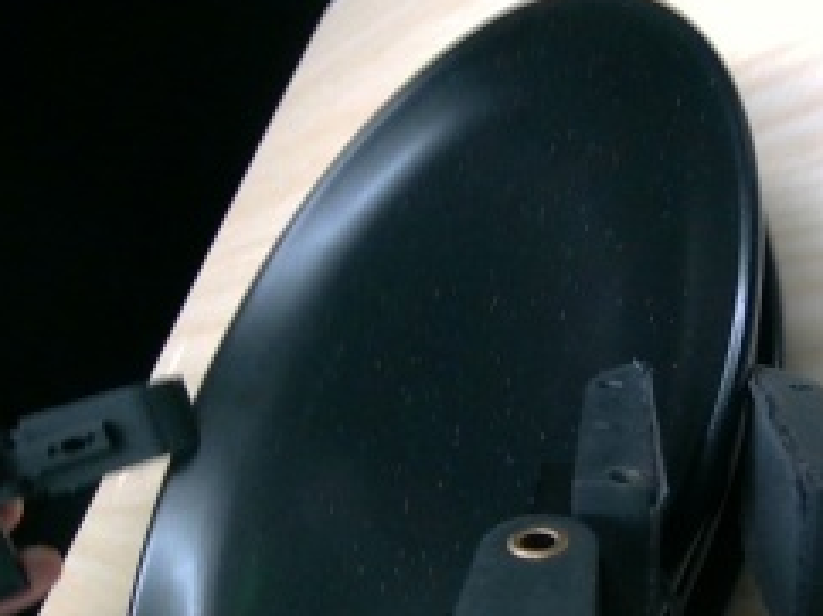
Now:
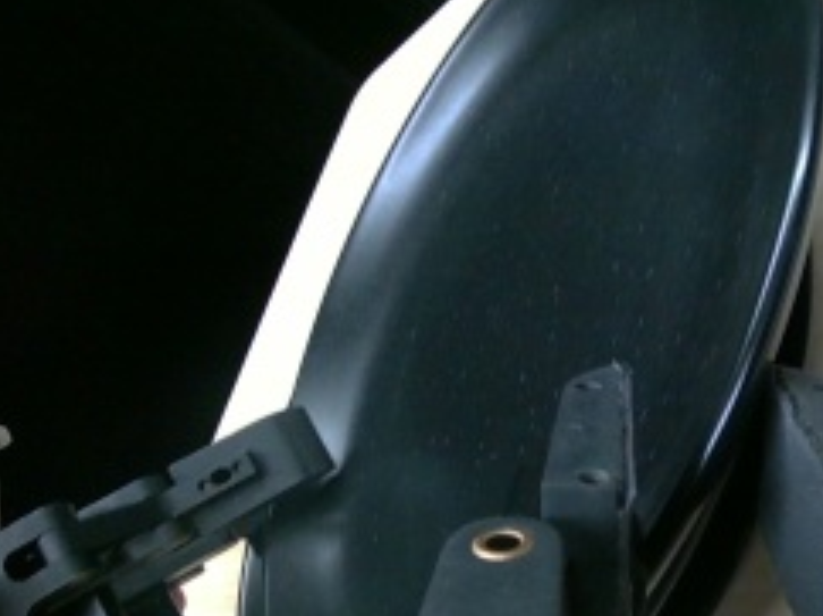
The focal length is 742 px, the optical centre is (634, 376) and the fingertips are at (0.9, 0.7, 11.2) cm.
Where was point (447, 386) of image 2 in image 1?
[369, 403]
